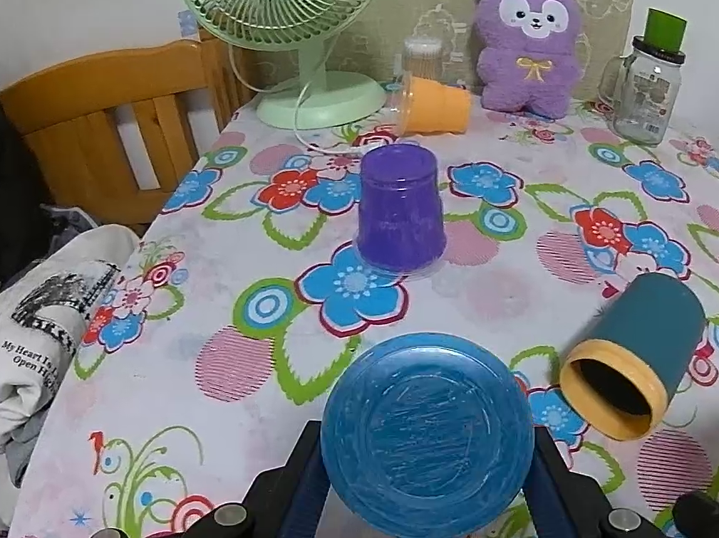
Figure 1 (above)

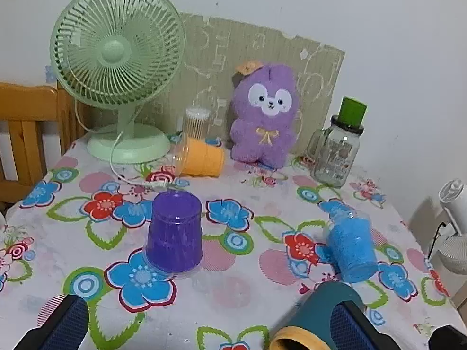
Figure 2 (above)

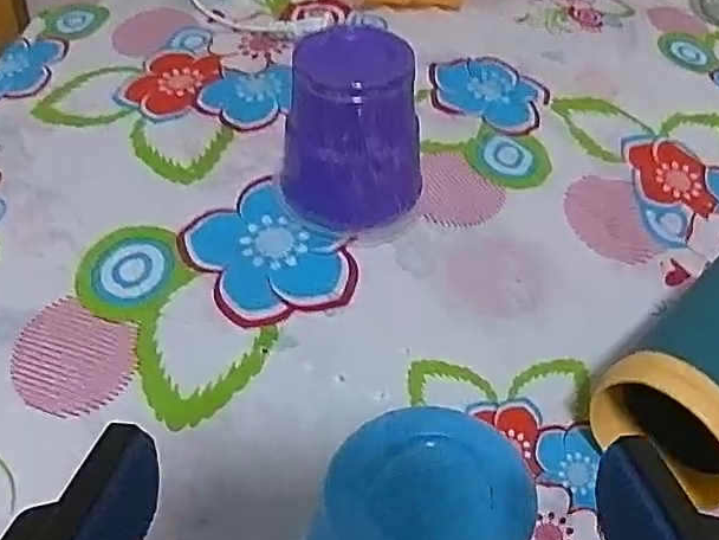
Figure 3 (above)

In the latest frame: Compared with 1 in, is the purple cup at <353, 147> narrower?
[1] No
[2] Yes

[1]

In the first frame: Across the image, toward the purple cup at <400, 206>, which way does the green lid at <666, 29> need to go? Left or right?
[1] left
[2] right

[1]

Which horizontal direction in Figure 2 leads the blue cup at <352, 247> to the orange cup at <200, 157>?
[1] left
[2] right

[1]

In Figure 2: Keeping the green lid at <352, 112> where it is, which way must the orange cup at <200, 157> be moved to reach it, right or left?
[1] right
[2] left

[1]

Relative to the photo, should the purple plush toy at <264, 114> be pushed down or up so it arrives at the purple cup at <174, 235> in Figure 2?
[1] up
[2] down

[2]

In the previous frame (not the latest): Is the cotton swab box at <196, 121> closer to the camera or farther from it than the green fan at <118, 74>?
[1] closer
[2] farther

[2]

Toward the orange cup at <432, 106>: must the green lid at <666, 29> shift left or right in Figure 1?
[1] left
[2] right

[1]

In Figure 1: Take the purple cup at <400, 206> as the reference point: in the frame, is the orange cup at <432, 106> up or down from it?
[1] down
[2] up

[2]

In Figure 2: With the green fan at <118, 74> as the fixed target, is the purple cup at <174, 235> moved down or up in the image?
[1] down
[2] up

[2]

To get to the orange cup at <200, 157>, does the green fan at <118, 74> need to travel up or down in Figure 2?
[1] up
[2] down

[2]

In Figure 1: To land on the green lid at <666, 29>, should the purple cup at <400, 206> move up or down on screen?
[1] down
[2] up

[2]

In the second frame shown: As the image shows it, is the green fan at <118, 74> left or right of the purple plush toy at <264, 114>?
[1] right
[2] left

[2]

